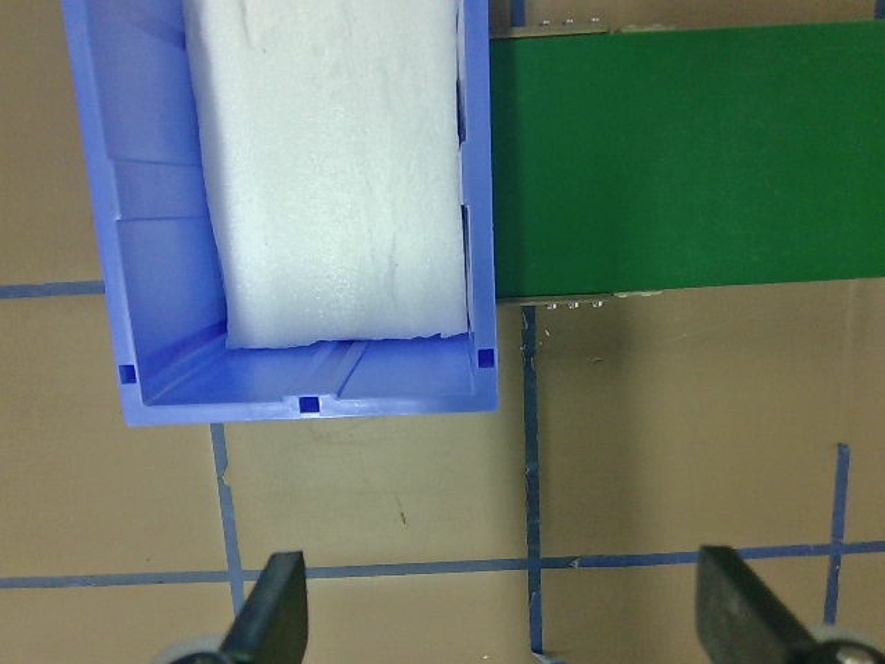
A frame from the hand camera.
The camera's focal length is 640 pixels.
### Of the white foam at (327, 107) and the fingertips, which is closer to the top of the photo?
The white foam at (327, 107).

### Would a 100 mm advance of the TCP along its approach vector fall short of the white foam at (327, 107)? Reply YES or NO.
YES.

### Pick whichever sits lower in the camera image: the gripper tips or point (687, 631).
Point (687, 631).

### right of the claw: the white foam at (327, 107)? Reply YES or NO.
NO.

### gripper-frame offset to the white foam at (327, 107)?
Left: 91 mm, then up: 173 mm, then forward: 271 mm.

